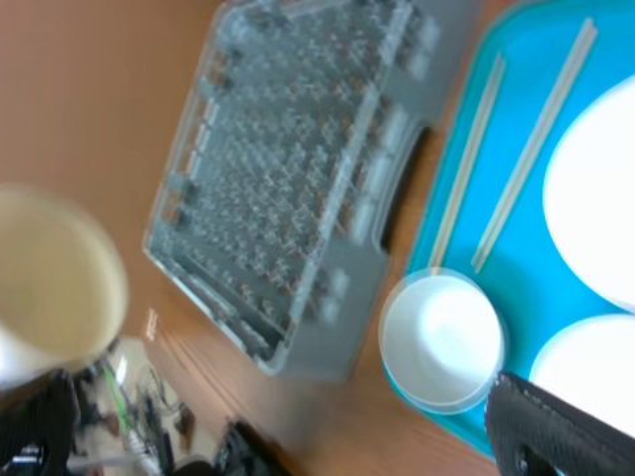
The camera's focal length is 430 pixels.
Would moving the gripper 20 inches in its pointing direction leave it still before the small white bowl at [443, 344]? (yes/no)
no
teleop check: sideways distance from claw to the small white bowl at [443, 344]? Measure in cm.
To line the gripper up with the small white bowl at [443, 344], it needs to move 15.9 centimeters right.
